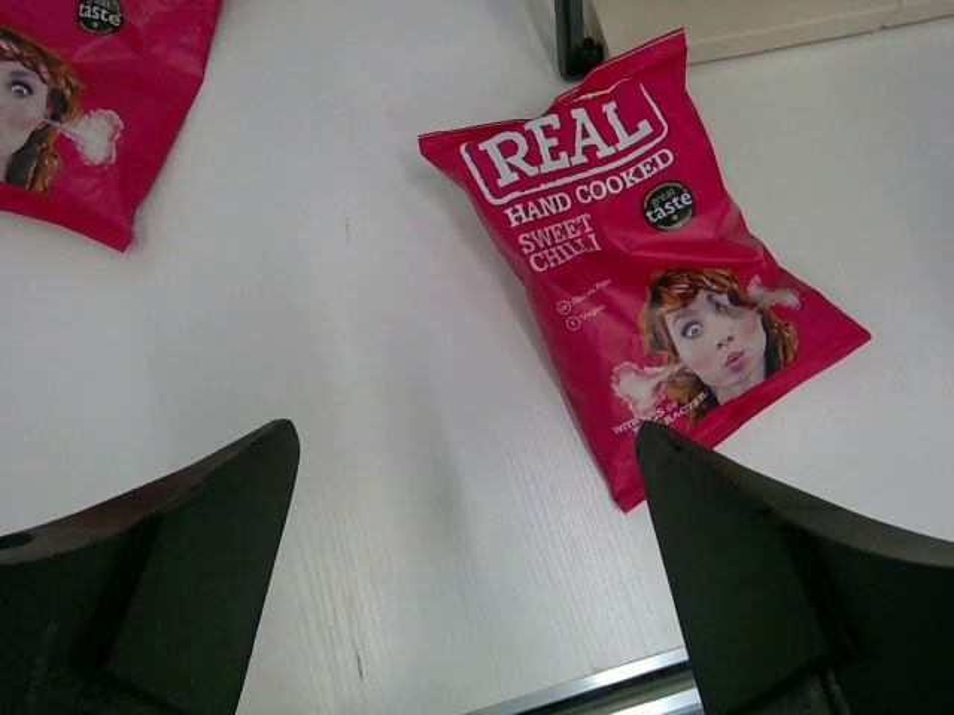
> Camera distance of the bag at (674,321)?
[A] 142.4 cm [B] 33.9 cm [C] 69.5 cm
B
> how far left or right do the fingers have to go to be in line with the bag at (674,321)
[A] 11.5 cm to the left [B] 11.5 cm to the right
B
